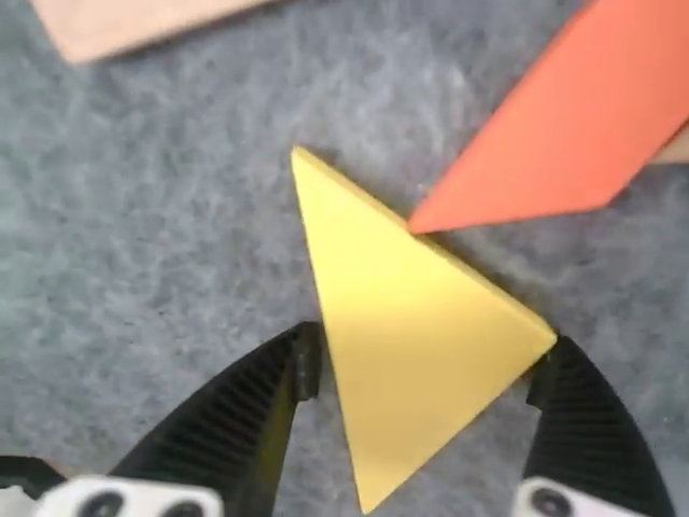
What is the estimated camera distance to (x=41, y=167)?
0.10m

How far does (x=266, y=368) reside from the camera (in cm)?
10.1

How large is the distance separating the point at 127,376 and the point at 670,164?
128mm

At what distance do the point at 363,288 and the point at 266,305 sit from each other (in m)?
0.03

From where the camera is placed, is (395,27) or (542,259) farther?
(542,259)

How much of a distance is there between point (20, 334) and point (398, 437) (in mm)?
92

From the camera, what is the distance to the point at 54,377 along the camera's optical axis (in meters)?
0.12

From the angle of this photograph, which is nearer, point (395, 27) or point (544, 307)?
point (395, 27)

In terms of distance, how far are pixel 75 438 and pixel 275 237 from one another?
0.269 ft

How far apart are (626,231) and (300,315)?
72 mm

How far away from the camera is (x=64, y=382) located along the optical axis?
0.12 meters

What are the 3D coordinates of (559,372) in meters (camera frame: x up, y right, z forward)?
(-0.024, 0.045, 0.100)

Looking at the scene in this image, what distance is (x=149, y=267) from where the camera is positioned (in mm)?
107

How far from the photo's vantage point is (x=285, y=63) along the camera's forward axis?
3.47 inches

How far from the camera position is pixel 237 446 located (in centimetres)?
8.5

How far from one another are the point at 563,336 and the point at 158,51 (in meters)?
0.10

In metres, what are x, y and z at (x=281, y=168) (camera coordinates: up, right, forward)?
(0.017, -0.011, 0.097)

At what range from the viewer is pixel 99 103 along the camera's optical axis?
0.09m

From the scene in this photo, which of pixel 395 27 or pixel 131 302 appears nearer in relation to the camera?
pixel 395 27

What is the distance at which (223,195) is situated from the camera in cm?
10.0

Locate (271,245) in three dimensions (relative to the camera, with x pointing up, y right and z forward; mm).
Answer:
(2, -14, 104)
